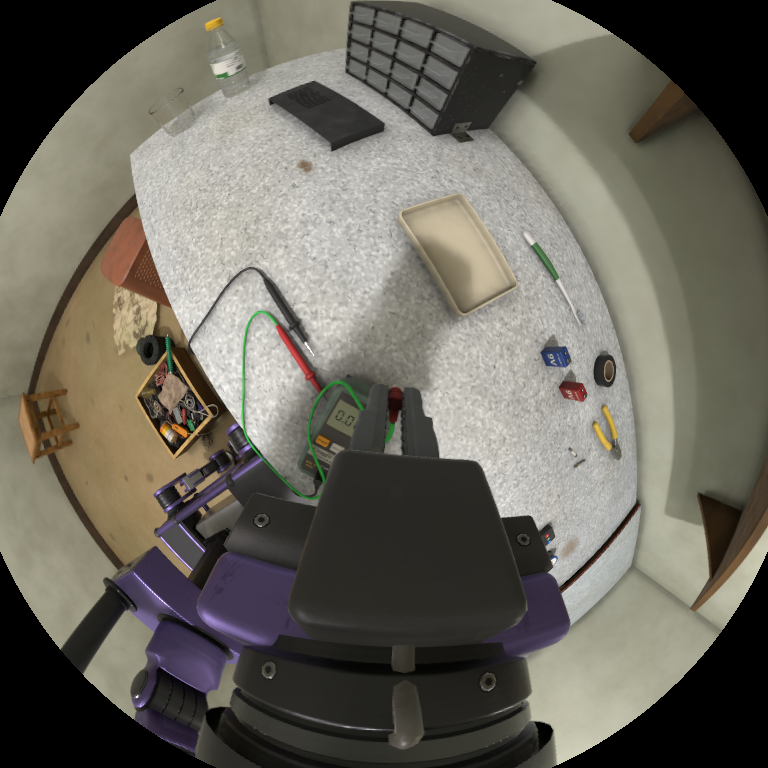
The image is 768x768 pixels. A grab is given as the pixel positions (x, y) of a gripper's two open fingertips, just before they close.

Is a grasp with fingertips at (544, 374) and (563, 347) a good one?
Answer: Yes

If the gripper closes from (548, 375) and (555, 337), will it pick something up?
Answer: Yes

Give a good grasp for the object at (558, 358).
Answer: [[546, 340], [558, 371]]

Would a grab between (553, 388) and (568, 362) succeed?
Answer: No

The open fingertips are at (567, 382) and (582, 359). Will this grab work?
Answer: No

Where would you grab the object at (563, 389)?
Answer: [[563, 378], [574, 404]]

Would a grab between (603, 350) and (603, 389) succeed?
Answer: Yes

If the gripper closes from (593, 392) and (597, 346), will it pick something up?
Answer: No

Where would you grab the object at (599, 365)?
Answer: [[600, 391], [603, 348]]

